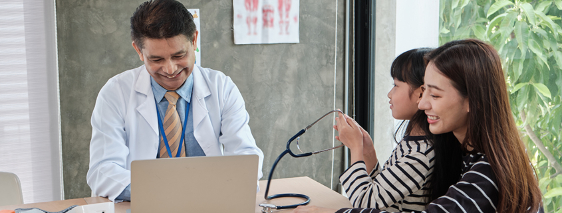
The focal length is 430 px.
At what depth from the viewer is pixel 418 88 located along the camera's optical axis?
1492 mm

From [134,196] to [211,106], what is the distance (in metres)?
0.83

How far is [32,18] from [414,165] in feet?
7.09

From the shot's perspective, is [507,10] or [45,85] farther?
[45,85]

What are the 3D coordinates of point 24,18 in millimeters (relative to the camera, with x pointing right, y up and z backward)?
(-1395, 482, -2357)

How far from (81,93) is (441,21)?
2.13 meters

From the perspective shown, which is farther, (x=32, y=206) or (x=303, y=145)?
(x=303, y=145)

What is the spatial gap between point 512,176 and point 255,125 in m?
2.06

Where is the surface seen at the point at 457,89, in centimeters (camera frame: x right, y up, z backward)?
(50, 5, -123)

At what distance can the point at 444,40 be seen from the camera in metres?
2.45

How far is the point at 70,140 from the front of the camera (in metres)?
2.57

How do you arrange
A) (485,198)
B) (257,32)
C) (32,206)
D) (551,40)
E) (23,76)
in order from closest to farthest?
(485,198) < (32,206) < (551,40) < (23,76) < (257,32)

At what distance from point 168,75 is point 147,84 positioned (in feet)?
0.60

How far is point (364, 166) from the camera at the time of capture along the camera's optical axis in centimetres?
145

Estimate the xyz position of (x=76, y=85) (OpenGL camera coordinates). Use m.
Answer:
(-1.20, 0.12, -2.54)

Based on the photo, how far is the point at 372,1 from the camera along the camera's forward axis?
9.91 ft

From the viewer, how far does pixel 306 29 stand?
3.09 m

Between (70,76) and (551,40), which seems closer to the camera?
(551,40)

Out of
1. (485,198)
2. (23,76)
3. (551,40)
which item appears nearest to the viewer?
(485,198)

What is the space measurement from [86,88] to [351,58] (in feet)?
5.91

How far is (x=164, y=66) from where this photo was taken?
1.68 m

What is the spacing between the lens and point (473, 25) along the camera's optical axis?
87.0 inches

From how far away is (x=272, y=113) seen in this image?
10.1 ft
